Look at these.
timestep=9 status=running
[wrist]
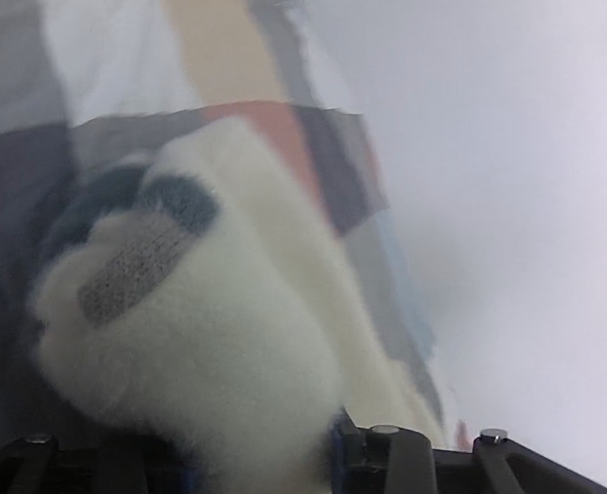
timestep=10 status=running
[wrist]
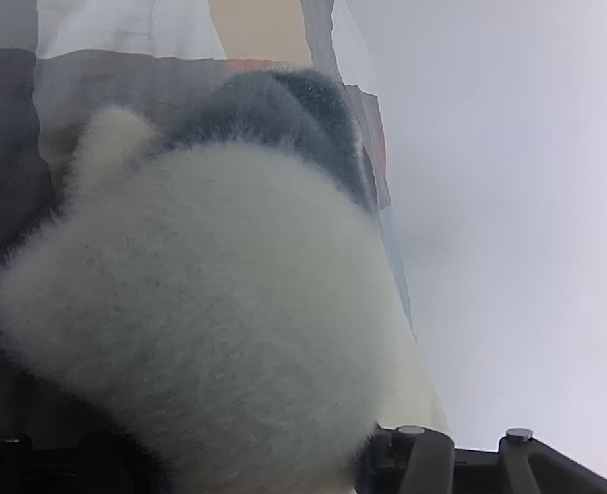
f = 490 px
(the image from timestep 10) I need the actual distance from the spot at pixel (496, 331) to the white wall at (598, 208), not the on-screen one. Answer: around 16.6 inches
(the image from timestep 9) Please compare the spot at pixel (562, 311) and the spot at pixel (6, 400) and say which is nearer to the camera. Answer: the spot at pixel (6, 400)
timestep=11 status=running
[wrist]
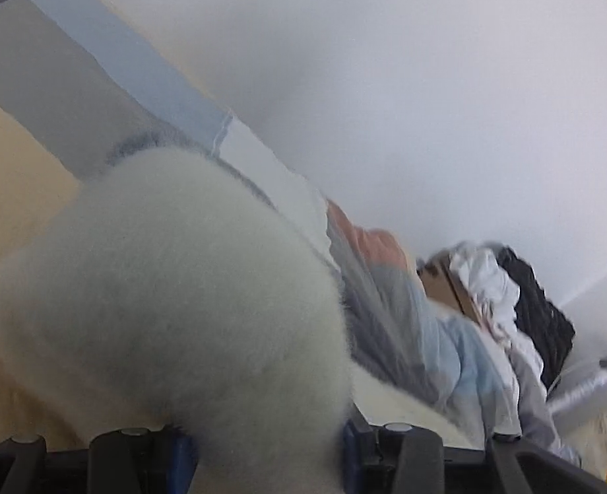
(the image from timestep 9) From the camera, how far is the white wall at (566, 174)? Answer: around 45.4 inches
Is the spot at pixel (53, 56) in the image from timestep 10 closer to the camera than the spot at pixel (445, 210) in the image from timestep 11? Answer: yes
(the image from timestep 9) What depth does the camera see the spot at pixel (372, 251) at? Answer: around 26.8 inches
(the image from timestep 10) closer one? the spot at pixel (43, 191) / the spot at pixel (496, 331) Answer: the spot at pixel (43, 191)
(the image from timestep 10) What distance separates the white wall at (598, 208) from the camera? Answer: around 42.8 inches
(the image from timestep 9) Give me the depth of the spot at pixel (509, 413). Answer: around 51.8 inches
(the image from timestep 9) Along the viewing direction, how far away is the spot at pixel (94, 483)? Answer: around 3.0 inches
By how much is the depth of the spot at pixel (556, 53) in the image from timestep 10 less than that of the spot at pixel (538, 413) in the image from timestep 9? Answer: 9.6 inches
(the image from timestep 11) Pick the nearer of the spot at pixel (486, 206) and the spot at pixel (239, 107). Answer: the spot at pixel (239, 107)
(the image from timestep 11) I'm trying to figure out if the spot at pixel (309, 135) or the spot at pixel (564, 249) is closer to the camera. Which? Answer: the spot at pixel (309, 135)
